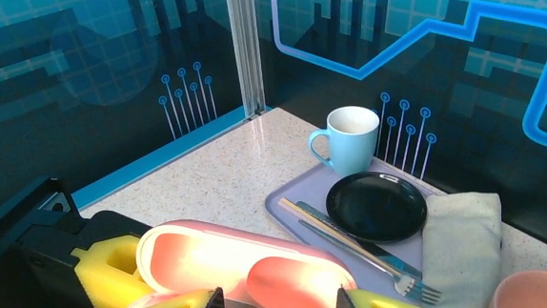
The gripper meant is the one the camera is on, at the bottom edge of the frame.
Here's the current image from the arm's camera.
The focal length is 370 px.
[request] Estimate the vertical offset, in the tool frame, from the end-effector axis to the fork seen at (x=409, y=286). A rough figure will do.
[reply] Down by 27cm.
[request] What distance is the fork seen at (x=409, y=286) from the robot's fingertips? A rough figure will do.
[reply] ~43cm.
